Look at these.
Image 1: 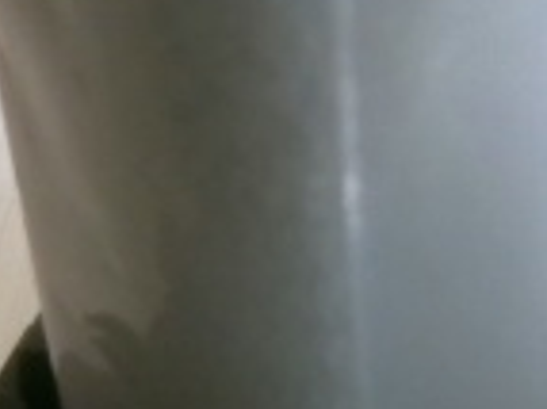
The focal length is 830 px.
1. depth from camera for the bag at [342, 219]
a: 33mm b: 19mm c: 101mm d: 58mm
d
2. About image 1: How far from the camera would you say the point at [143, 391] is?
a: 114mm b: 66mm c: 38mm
b
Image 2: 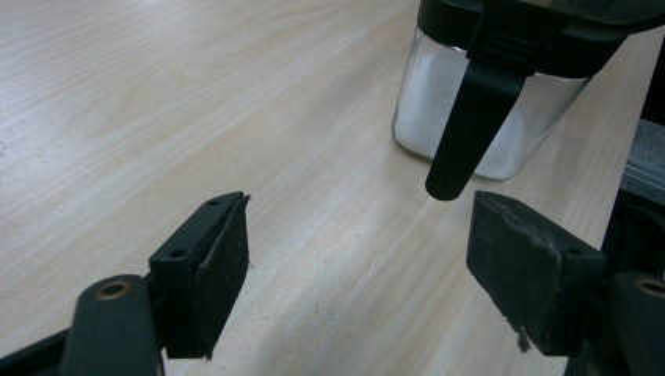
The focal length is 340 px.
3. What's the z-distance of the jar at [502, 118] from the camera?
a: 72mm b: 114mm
b
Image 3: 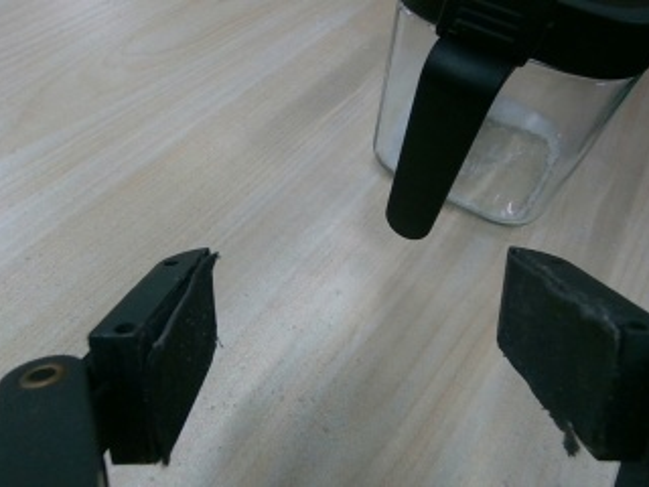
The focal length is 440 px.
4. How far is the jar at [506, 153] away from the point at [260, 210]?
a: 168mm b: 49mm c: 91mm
c
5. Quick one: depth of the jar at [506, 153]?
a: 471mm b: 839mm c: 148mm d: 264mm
c
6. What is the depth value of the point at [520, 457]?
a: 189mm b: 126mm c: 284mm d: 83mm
b
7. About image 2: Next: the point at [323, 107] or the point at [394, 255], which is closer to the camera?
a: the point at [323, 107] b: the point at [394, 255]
b
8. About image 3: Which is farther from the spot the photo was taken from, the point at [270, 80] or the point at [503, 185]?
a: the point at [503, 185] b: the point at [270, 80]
b
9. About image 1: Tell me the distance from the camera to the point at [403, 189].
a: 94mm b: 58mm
b
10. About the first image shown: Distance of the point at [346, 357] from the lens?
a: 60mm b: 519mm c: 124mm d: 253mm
a
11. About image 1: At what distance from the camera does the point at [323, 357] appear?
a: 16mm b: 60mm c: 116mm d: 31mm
b
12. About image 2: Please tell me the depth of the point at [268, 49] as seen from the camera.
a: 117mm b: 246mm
b
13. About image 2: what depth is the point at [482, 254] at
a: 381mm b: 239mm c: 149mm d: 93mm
d
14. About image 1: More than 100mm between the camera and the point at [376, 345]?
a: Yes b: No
b
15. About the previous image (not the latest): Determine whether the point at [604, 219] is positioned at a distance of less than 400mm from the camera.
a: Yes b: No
a
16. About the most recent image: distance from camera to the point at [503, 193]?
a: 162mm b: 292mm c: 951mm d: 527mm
a
